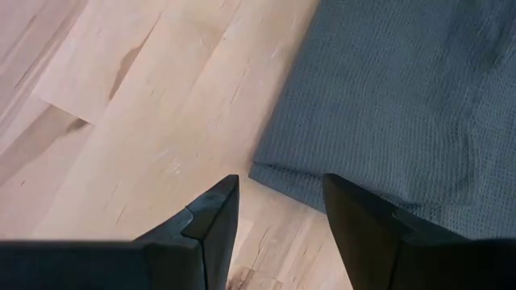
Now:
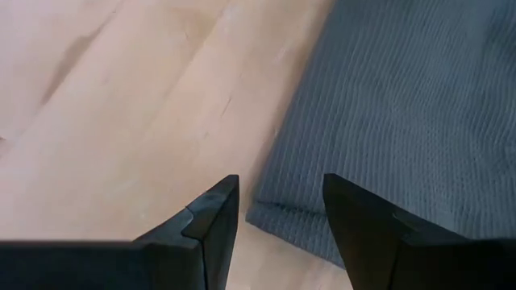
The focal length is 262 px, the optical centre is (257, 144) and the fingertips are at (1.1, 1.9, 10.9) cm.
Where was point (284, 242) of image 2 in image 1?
[277, 191]
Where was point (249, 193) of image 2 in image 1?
[252, 157]
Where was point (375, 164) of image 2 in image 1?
[343, 136]
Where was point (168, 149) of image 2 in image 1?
[192, 128]
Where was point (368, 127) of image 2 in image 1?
[339, 109]
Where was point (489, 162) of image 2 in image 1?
[443, 133]
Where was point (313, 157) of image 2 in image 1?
[295, 132]
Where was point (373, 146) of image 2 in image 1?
[343, 122]
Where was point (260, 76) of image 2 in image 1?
[259, 70]
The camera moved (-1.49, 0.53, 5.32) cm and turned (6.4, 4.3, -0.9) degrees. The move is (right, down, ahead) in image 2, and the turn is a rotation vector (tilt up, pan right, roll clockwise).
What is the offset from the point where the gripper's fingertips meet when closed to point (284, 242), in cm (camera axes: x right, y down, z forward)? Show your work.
Match in image 1: (277, 191)
Lens distortion: small
With the camera's turn undone = (277, 191) rotated by (-6.4, -4.3, 0.9) degrees = (257, 222)
Disparity in x = 257 - 284 = -27 px
Pixels from centre = 257 - 257 = 0 px
Depth = (focal length * move right - pixels from centre * move ahead) / disparity = (262 * (-1.49) - 0 * 5.32) / (-27) = (-390.38 - 0) / (-27) = -390.38 / (-27) = 14.5 cm
Right of the camera = (x - centre x) * depth / focal length = (284 - 257) * 14.5 / 262 = 1.5 cm
Down from the camera = (y - centre y) * depth / focal length = (242 - 144) * 14.5 / 262 = 5.4 cm
Offset = (right, down, depth) - fingertips = (1.5, 5.4, 14.5) - (1.1, 1.9, 10.9) = (0.4, 3.5, 3.6) cm
Would the fingertips close on that exact spot? no
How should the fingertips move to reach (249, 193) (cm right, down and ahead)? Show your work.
Match in image 1: (252, 157)
Lens distortion: small
With the camera's turn undone = (252, 157) rotated by (-6.4, -4.3, 0.9) degrees = (232, 187)
Disparity in x = 232 - 249 = -17 px
Pixels from centre = 232 - 257 = -25 px
Depth = (focal length * move right - pixels from centre * move ahead) / disparity = (262 * (-1.49) - (-25) * 5.32) / (-17) = (-390.38 - (-133)) / (-17) = -257.38 / (-17) = 15.1 cm
Right of the camera = (x - centre x) * depth / focal length = (249 - 257) * 15.1 / 262 = -0.5 cm
Down from the camera = (y - centre y) * depth / focal length = (193 - 144) * 15.1 / 262 = 2.8 cm
Offset = (right, down, depth) - fingertips = (-0.5, 2.8, 15.1) - (1.1, 1.9, 10.9) = (-1.6, 0.9, 4.2) cm
Would the fingertips close on that exact spot? no
